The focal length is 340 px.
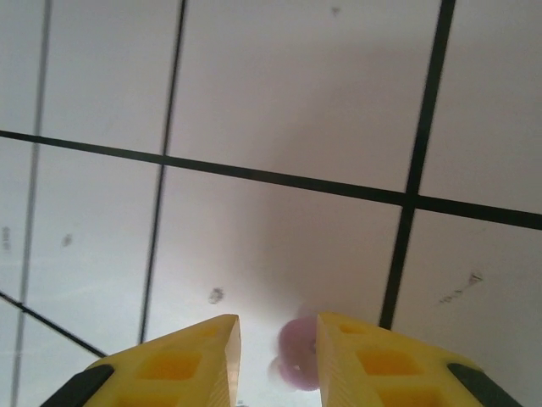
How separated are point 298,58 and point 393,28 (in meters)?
0.031

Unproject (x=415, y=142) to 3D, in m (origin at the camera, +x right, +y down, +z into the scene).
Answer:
(0.042, -0.019, 0.097)

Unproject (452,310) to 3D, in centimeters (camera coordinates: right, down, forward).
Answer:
(5.1, 2.9, 9.3)

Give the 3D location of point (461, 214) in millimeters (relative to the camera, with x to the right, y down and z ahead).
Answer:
(53, 2, 92)

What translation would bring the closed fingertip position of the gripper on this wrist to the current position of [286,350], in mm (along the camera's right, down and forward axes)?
(3, 16, 23)

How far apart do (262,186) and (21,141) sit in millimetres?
166

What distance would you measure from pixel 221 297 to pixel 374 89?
92 millimetres

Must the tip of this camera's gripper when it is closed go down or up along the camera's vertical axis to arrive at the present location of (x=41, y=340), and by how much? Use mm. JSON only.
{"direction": "down", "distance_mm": 42}

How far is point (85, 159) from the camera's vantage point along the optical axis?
0.553 ft

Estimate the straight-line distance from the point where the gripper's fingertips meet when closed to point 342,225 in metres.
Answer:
0.038

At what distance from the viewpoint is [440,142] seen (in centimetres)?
9.4

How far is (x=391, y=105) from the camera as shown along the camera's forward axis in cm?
10.0

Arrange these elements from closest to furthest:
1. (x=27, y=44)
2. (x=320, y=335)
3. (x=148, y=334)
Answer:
(x=320, y=335), (x=148, y=334), (x=27, y=44)

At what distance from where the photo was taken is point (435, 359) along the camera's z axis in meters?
0.064

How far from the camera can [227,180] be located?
0.128 meters

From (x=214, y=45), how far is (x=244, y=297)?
98mm

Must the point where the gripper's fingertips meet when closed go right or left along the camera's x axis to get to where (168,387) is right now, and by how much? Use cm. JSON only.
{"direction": "left", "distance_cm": 2.0}

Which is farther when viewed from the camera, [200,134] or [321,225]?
[200,134]

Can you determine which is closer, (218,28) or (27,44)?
(218,28)

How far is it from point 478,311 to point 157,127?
0.443 ft

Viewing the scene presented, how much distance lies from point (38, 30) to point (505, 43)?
22.3 cm

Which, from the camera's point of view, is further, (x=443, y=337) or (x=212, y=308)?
(x=212, y=308)

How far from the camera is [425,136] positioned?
0.315ft

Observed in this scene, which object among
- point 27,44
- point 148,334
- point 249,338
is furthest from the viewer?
point 27,44

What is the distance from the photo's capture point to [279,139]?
118 millimetres

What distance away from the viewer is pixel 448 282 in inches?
3.69

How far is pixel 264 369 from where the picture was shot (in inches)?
4.79
